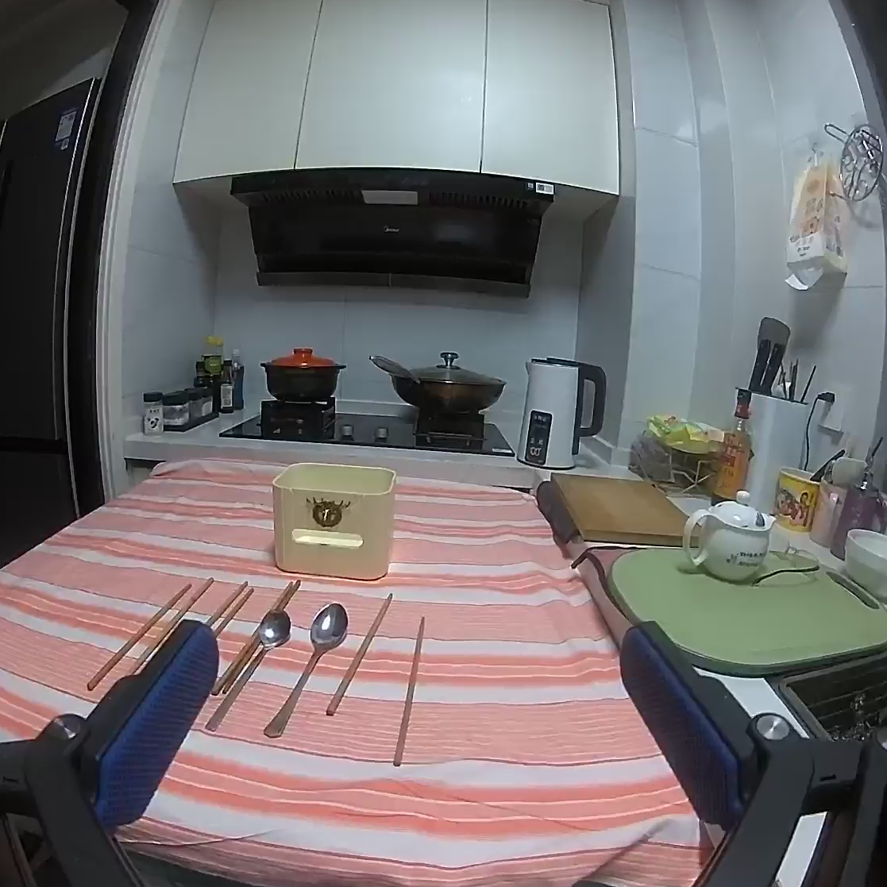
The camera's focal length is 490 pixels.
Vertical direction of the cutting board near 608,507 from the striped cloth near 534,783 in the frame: up
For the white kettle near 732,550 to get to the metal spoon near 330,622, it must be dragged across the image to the left.
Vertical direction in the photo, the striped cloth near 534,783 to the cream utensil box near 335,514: up.
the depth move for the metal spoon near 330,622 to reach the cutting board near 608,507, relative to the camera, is farther
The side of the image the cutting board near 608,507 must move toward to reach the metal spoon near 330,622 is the left.
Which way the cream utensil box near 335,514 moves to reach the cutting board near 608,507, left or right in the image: right.
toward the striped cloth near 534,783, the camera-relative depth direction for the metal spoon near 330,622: closer
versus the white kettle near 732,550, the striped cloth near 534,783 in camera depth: closer
